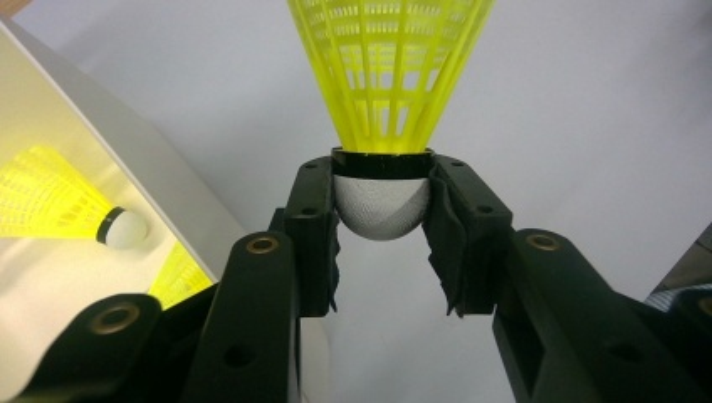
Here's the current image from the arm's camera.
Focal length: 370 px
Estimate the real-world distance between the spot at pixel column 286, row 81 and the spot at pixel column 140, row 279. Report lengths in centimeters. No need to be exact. 18 centimeters
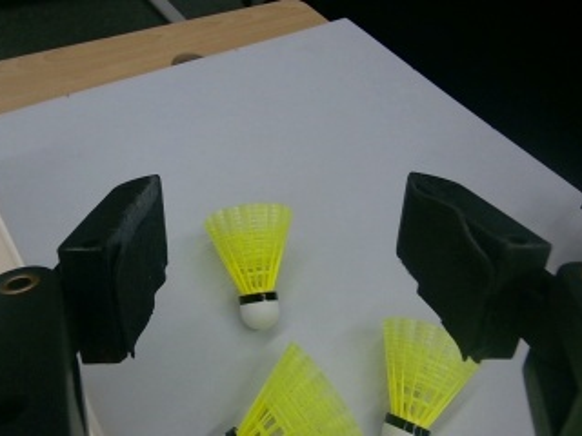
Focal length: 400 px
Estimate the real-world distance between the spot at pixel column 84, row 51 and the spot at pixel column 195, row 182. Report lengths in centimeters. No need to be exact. 23 centimeters
